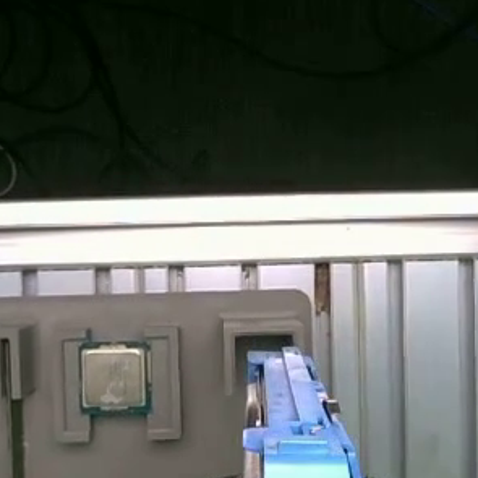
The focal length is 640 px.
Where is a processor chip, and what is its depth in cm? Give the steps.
Pixel: (115, 370)
Opposite edges: (115, 344), (115, 412)
Size in pixels = 412 − 344 = 68 px
Physical size ≈ 3.5 cm
Depth = focal length × physical size ÷ size in pixels = 640 × 3.5 ÷ 68 = 32.9 cm
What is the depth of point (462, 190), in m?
0.352
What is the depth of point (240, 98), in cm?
116.9
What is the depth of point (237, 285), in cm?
35.0
